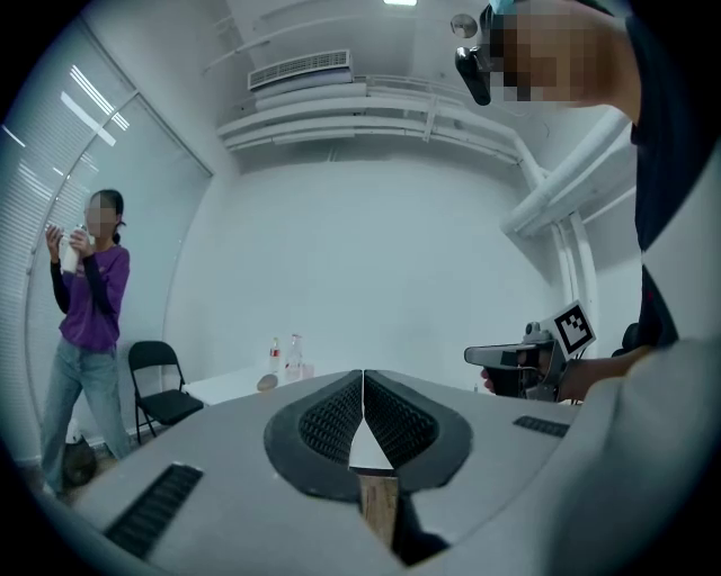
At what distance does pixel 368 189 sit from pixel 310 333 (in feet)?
4.21

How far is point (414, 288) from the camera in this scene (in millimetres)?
1160

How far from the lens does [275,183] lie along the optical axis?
58.11 inches

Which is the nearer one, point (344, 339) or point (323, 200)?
point (344, 339)

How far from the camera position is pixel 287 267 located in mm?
1252

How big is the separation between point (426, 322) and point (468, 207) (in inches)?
43.28

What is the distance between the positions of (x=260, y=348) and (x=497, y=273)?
1.92 metres

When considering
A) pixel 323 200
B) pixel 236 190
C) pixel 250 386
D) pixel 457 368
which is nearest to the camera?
pixel 250 386

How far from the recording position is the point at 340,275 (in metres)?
1.21

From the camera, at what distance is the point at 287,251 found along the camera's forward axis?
1283 mm

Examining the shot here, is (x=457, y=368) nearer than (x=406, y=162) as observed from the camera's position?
Yes

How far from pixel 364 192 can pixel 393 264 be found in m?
0.71

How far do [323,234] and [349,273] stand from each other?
15.64 inches

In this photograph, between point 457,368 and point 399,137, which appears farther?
point 399,137

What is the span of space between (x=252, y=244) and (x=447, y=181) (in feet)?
6.20

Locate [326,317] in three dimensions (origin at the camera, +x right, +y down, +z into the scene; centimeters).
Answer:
(-24.4, 21.0, 115.0)

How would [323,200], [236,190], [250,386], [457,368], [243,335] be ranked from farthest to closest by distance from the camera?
[236,190] > [323,200] > [243,335] > [457,368] > [250,386]

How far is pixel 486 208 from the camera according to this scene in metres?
1.28

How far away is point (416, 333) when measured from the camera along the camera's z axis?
1091 mm

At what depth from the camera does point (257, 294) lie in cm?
121.8

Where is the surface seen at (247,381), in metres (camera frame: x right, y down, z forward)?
(-0.661, 0.549, 0.800)

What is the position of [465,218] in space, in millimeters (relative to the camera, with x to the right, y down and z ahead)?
(895, -592, 1266)

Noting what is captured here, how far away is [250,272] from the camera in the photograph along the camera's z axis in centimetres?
126.4
